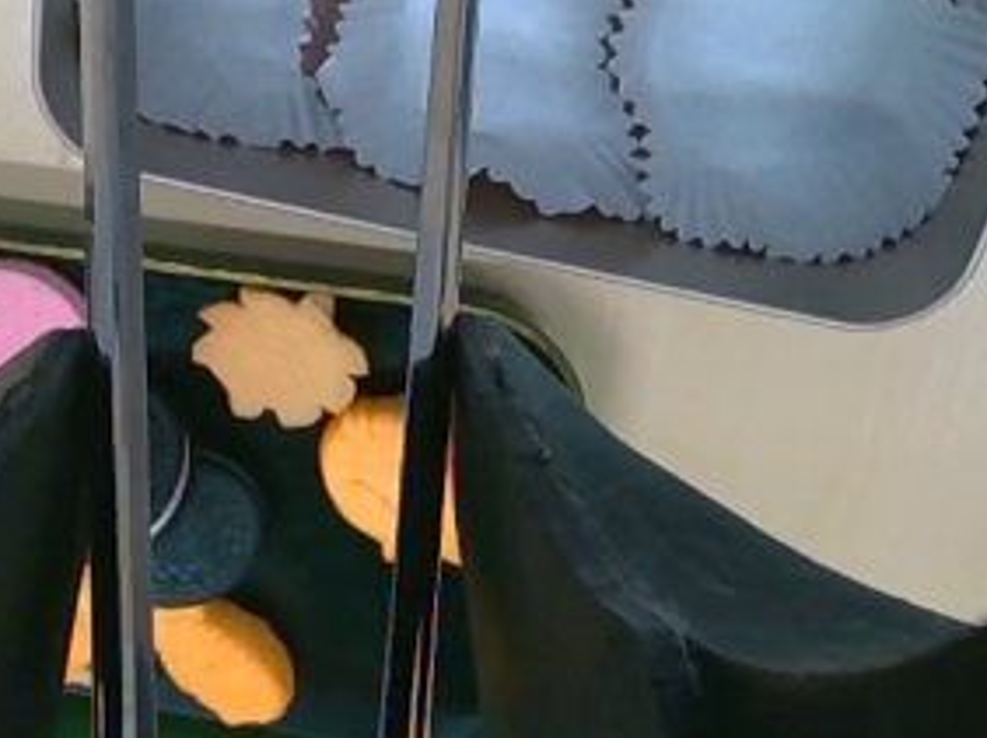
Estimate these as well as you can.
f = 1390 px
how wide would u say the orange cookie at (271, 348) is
0.043 meters.
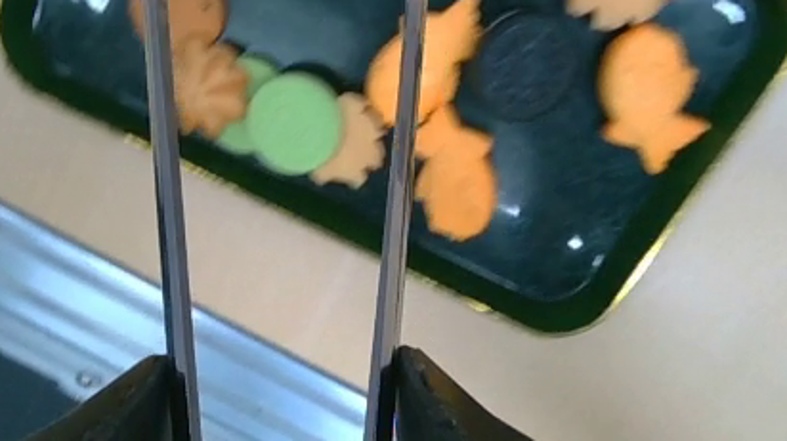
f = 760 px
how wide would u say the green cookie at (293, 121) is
0.043 meters.
